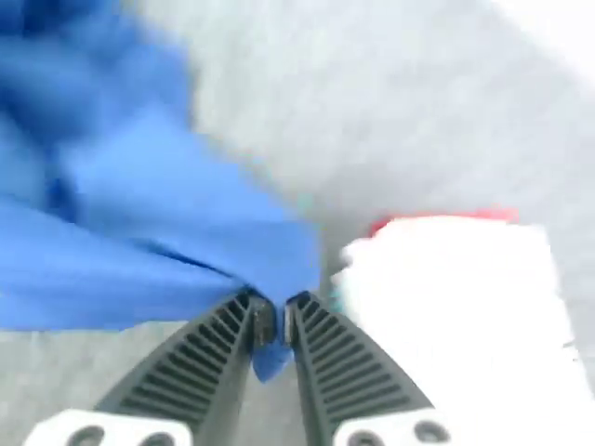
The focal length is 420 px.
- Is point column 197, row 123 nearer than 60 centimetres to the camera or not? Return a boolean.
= True
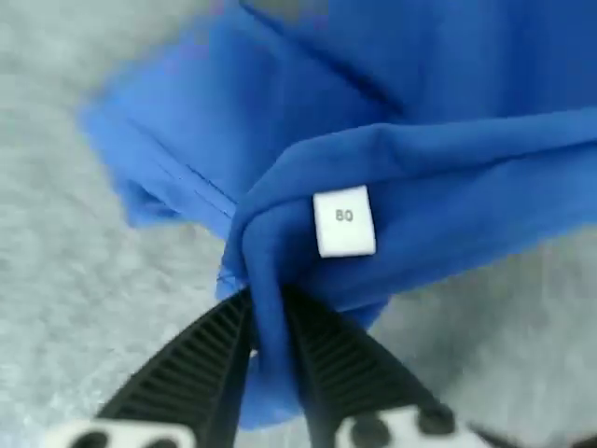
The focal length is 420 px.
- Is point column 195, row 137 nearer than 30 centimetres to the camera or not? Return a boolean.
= True
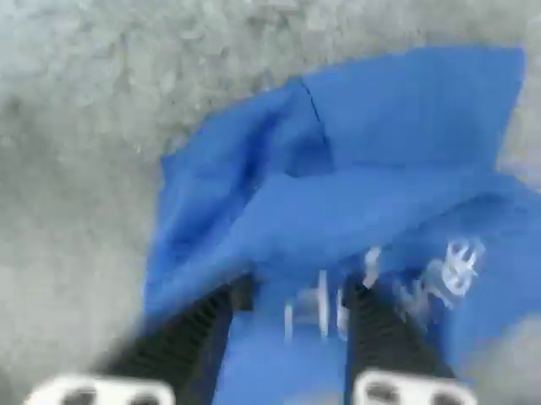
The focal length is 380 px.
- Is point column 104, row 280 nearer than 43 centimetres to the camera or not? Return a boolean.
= True
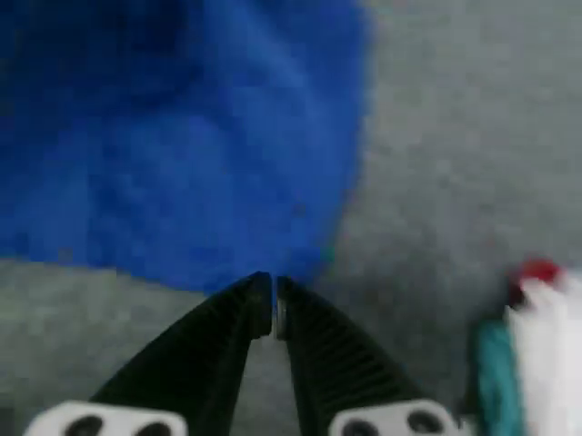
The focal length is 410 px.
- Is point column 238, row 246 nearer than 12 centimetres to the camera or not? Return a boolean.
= False
